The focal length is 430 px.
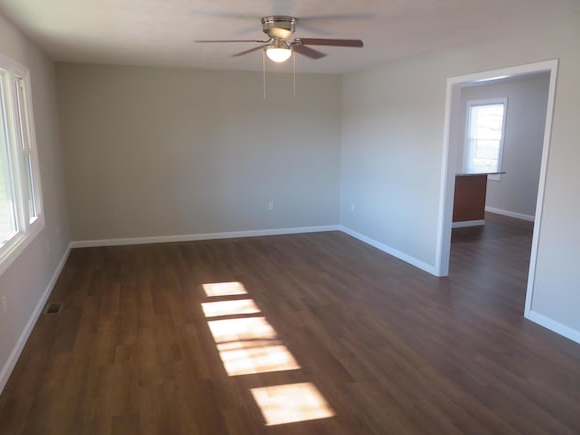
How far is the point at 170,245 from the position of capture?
6182 millimetres

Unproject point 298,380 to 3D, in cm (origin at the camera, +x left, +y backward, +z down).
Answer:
(-6, -282, 108)

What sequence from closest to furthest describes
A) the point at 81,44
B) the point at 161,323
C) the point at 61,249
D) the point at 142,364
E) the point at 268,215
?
the point at 142,364
the point at 161,323
the point at 81,44
the point at 61,249
the point at 268,215

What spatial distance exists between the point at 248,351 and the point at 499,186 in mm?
7148

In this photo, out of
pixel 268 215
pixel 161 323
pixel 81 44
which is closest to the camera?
pixel 161 323

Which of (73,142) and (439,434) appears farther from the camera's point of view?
(73,142)

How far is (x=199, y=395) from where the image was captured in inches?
104

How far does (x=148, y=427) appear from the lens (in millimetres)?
2339

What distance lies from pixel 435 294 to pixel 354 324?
116 centimetres

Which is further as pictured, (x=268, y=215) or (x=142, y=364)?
(x=268, y=215)

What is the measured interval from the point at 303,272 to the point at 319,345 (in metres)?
1.77

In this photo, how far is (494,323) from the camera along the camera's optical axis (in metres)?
3.69

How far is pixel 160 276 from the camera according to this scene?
4.86 meters

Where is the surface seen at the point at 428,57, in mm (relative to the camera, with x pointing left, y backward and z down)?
(-1532, -4808, -1769)

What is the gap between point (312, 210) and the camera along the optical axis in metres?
7.02

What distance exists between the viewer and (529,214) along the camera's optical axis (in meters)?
7.94

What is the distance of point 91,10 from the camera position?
3.09m

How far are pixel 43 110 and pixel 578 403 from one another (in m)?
5.33

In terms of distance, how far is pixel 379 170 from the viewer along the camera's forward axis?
5.98m

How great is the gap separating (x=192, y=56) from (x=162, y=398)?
151 inches

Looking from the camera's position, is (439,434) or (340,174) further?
(340,174)

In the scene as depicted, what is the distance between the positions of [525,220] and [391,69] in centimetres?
431

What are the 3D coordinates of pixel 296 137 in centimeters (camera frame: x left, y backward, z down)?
(-10, -672, -124)
